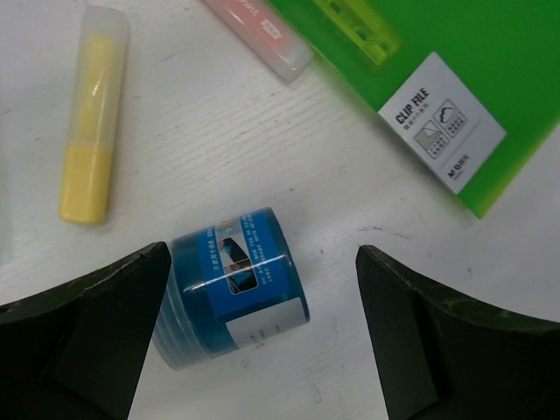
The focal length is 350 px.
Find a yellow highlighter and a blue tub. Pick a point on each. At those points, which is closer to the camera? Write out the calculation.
Yellow highlighter: pixel (87, 130), depth: about 18.4 cm
Blue tub: pixel (232, 284), depth: about 15.2 cm
Depths: 15.2 < 18.4
Closer: blue tub
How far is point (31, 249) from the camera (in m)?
0.201
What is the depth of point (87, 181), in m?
0.185
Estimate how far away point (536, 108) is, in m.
0.219
